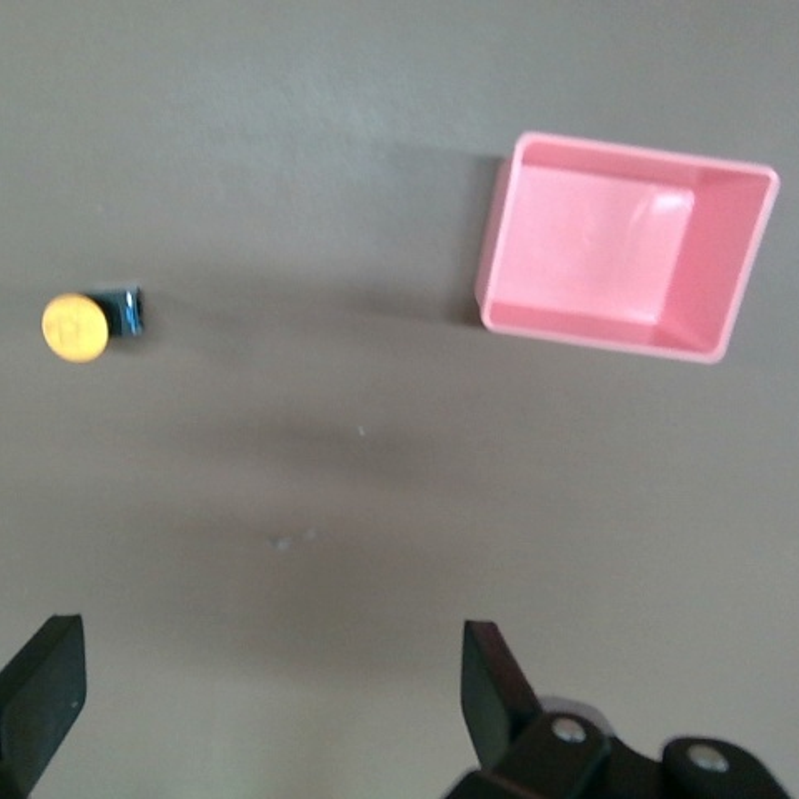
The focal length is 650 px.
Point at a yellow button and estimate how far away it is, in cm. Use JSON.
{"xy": [75, 328], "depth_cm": 37.9}
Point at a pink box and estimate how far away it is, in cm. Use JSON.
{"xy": [620, 248], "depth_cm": 42.9}
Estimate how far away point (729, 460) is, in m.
0.473
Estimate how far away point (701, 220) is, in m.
0.408
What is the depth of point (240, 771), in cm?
57.3
